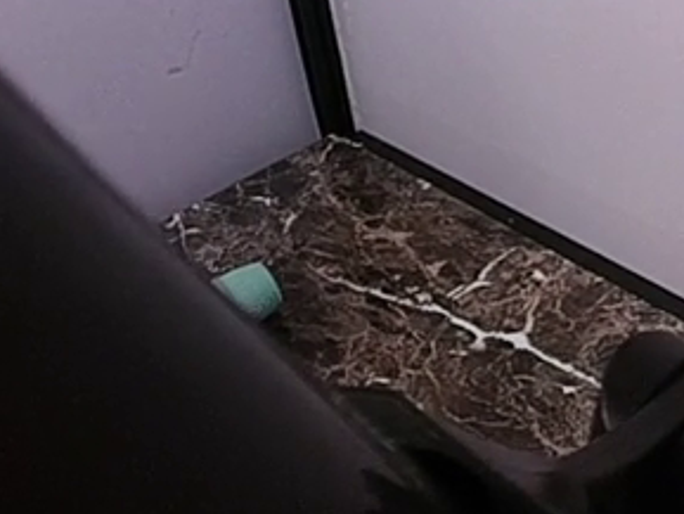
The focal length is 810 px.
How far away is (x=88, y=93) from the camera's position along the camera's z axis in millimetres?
719

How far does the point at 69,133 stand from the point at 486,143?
381 millimetres

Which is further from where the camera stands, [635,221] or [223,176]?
[223,176]

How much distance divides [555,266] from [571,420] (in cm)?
15.1

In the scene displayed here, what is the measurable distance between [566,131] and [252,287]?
25.3 centimetres

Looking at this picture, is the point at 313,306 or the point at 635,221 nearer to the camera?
the point at 635,221

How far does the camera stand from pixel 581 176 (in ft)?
1.895

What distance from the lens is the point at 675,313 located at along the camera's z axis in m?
0.516

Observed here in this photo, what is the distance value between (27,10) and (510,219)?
453 millimetres

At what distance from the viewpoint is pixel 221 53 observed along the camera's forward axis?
78.0 cm

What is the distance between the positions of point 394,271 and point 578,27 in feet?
0.753

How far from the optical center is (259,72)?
813mm

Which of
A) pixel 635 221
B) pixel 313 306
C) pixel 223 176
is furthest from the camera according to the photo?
pixel 223 176

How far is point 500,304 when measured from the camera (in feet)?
1.855

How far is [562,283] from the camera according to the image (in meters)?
0.567

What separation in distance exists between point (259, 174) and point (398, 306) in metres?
0.263

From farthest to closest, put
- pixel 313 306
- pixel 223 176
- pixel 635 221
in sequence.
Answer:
pixel 223 176, pixel 313 306, pixel 635 221

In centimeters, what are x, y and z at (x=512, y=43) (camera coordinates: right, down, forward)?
(12.4, -15.6, 57.2)

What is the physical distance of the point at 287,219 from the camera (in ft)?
2.342

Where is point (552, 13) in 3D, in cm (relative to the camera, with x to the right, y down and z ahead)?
(14.1, -16.6, 52.0)

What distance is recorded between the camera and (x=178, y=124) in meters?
0.783

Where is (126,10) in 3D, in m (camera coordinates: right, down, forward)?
(-0.202, -0.220, 0.706)
